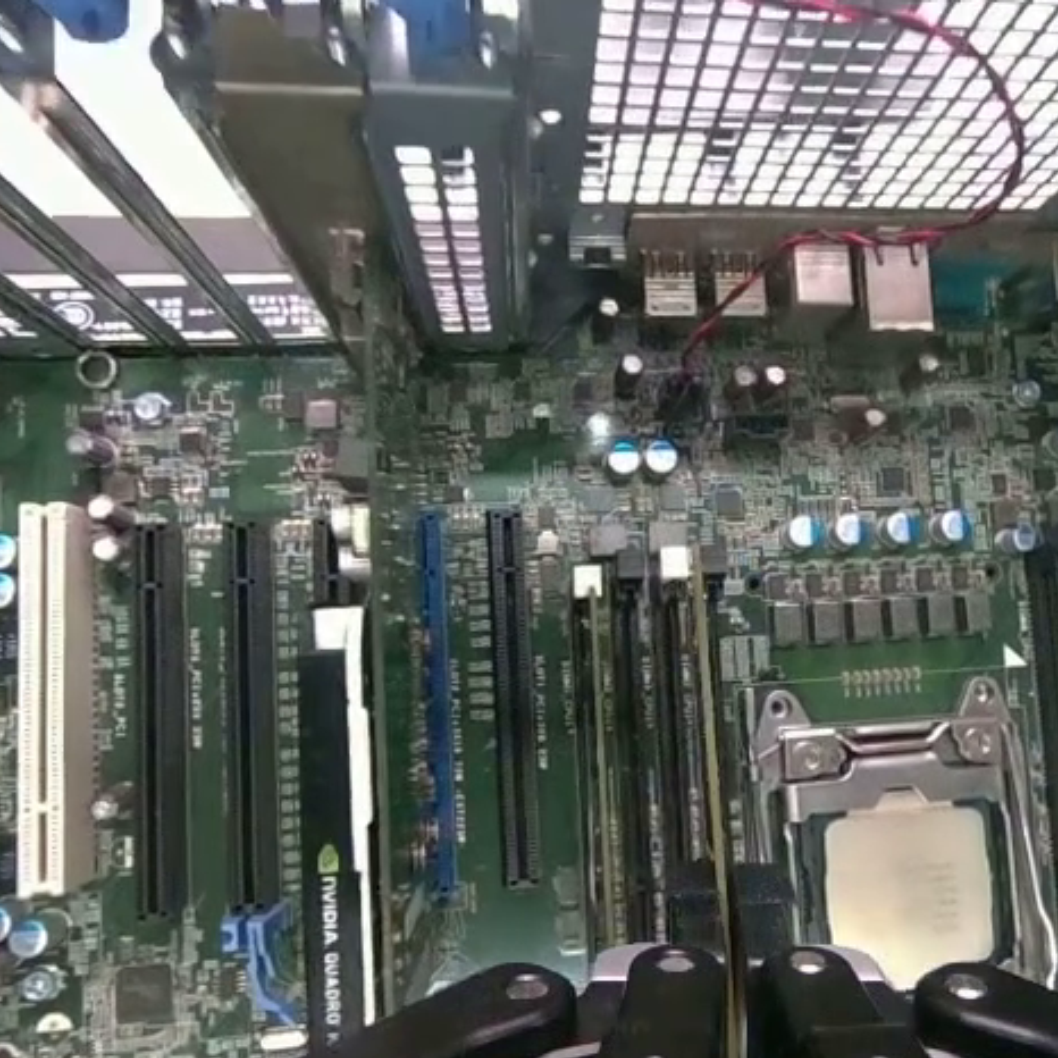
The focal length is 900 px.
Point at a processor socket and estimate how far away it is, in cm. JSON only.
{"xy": [913, 875], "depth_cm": 22.5}
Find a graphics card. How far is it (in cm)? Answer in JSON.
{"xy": [337, 841], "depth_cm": 14.9}
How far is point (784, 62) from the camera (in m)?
0.153
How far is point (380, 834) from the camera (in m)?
0.149
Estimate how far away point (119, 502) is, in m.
0.208
